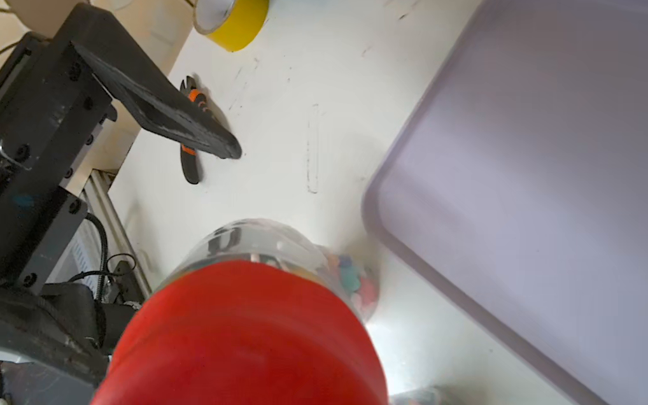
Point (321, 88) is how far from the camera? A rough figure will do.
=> 18 inches
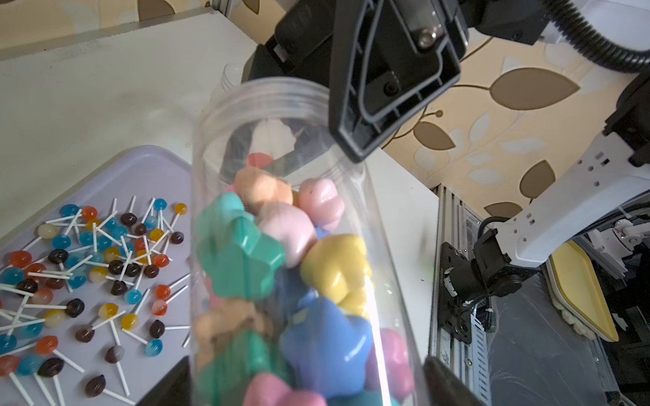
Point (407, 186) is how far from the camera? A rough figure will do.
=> 27 inches
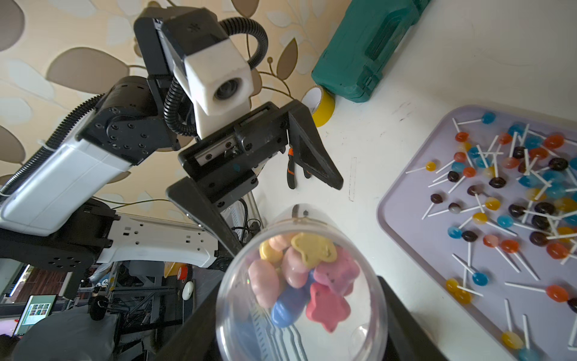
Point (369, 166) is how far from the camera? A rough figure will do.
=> 16 inches
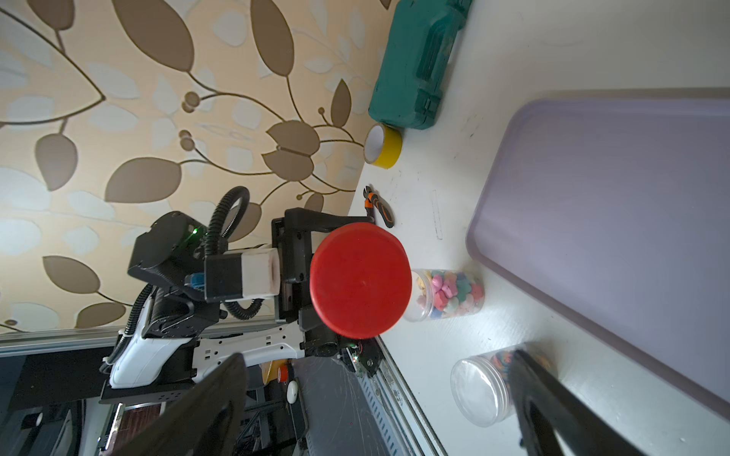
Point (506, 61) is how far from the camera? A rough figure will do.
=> 15 inches
